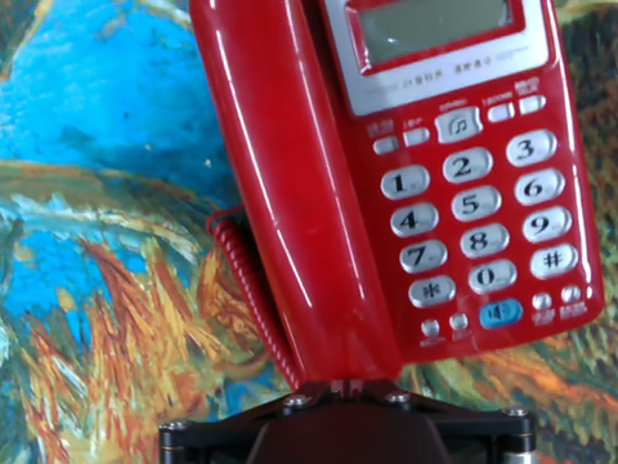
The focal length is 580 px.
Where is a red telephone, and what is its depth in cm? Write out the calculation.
Position in the image: (395, 108)
Edges: (243, 199), (579, 131)
Span in the image = sqrt((579 - 243)^2 + (199 - 131)^2) = 343 px
Real span: about 15.9 cm
Distance = focal length * real span / span in the image = 580 * 15.9 / 343 = 26.9 cm
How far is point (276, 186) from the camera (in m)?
0.253
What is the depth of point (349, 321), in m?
0.259
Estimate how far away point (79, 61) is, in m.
0.328
